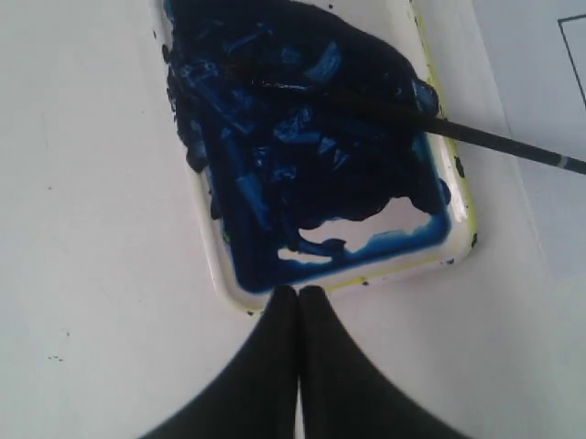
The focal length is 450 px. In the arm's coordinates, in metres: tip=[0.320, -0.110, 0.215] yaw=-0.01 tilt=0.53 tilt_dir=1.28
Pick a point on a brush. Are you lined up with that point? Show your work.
Brush: pixel (494, 141)
Where the gripper would land: (248, 286)
Gap right in the picture: about 0.177 m
Gap up in the picture: about 0.106 m
Picture right, in the arm's axes = (cos(yaw), sin(yaw)) = (cos(-0.01), sin(-0.01)) = (1.000, -0.010)
Picture up, in the arm's axes = (-sin(yaw), cos(yaw)) = (0.010, 1.000)
Move = gap right * picture right + gap up * picture up = 0.177 * (1.000, -0.010) + 0.106 * (0.010, 1.000) = (0.178, 0.104) m
Target = tip + move = (0.320, -0.110) + (0.178, 0.104) = (0.498, -0.006) m
Length of the move = sqrt(0.178^2 + 0.104^2) = 0.206 m
Lined up (within 0.02 m)? 0.206 >= 0.02, so no
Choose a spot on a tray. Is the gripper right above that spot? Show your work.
Tray: pixel (212, 265)
Where the gripper would land: (248, 286)
Gap right in the picture: about -0.024 m
Gap up in the picture: about 0.014 m
Picture right, in the arm's axes = (cos(yaw), sin(yaw)) = (cos(-0.01), sin(-0.01)) = (1.000, -0.010)
Picture up, in the arm's axes = (-sin(yaw), cos(yaw)) = (0.010, 1.000)
Move = gap right * picture right + gap up * picture up = -0.024 * (1.000, -0.010) + 0.014 * (0.010, 1.000) = (-0.024, 0.014) m
Target = tip + move = (0.320, -0.110) + (-0.024, 0.014) = (0.296, -0.096) m
Length of the move = sqrt((-0.024)^2 + 0.014^2) = 0.028 m
Lined up (within 0.02 m)? 0.028 >= 0.02, so no
